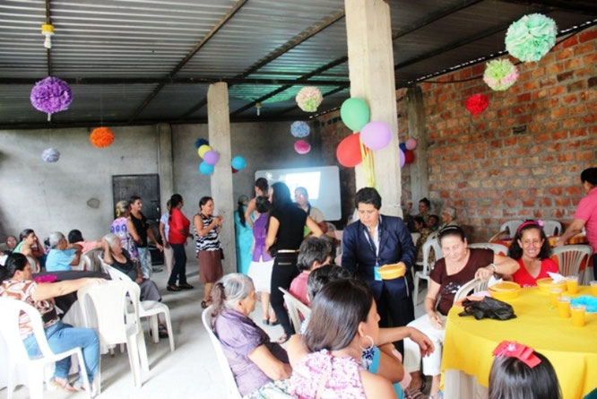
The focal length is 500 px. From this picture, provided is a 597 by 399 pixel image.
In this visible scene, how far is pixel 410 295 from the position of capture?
11.9 feet

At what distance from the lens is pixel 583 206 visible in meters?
4.46

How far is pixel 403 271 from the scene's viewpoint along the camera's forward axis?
10.6 ft

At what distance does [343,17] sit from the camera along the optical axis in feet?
17.6

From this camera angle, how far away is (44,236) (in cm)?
1067

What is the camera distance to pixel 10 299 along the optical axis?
11.3 ft

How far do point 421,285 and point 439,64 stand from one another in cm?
337

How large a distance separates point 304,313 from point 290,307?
334 millimetres

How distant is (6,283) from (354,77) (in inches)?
124

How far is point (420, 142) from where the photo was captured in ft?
28.1

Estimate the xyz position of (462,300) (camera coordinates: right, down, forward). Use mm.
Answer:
(936, 577, 2844)

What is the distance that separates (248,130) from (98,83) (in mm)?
5448

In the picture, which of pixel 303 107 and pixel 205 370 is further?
pixel 303 107

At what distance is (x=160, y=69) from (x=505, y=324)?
5960 mm

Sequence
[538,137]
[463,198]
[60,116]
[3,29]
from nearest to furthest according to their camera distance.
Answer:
[3,29] → [538,137] → [463,198] → [60,116]

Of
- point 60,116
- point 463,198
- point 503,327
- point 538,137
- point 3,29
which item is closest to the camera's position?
point 503,327

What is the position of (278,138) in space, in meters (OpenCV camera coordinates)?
(-0.51, -1.53, 12.52)

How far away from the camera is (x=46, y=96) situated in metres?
5.21

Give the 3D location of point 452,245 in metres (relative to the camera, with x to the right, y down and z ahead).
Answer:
(1.02, 0.30, 3.31)

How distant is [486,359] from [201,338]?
3514 millimetres

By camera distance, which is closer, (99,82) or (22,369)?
(22,369)

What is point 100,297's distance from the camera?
3955 mm

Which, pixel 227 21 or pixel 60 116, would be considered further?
pixel 60 116
